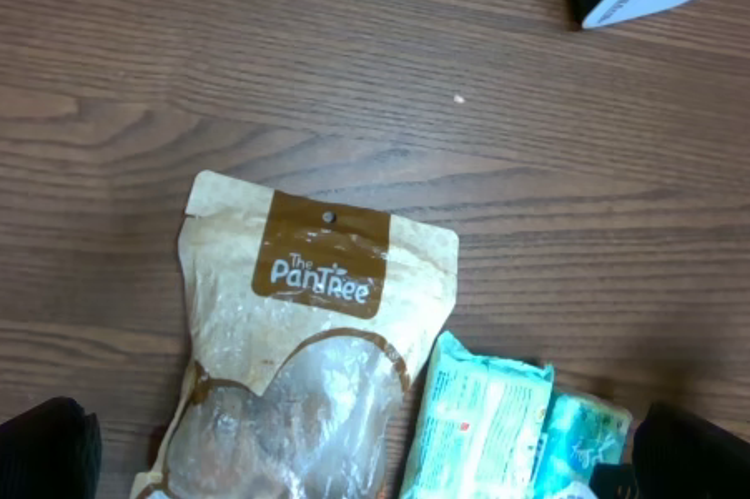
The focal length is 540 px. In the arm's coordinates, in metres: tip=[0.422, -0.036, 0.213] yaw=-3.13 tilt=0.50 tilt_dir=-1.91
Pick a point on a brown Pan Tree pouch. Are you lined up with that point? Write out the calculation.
Brown Pan Tree pouch: at (323, 280)
Where the gripper would land: (282, 310)
Error right in the picture ~ 0.021 m
Error up in the picture ~ 0.016 m
Picture right, in the arm's axes = (cos(yaw), sin(yaw)) = (cos(-3.13), sin(-3.13)) = (-1.000, -0.012)
Picture up, in the arm's axes = (-sin(yaw), cos(yaw)) = (0.012, -1.000)
Move = error right * picture right + error up * picture up = 0.021 * (-1.000, -0.012) + 0.016 * (0.012, -1.000) = (-0.021, -0.016) m
New position = tip + move = (0.422, -0.036) + (-0.021, -0.016) = (0.401, -0.052) m
Distance to move = sqrt((-0.021)**2 + (-0.016)**2) = 0.026 m
Lined up (within 0.02 m)? 0.026 >= 0.02, so no
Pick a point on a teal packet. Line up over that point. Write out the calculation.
Teal packet: at (486, 400)
Where the gripper would land: (282, 310)
Error right in the picture ~ 0.114 m
Error up in the picture ~ -0.052 m
Picture right, in the arm's axes = (cos(yaw), sin(yaw)) = (cos(-3.13), sin(-3.13)) = (-1.000, -0.012)
Picture up, in the arm's axes = (-sin(yaw), cos(yaw)) = (0.012, -1.000)
Move = error right * picture right + error up * picture up = 0.114 * (-1.000, -0.012) + (-0.052) * (0.012, -1.000) = (-0.115, 0.051) m
New position = tip + move = (0.422, -0.036) + (-0.115, 0.051) = (0.307, 0.015) m
Distance to move = sqrt((-0.115)**2 + 0.051**2) = 0.126 m
Lined up before the move (within 0.02 m)? 0.126 >= 0.02, so no
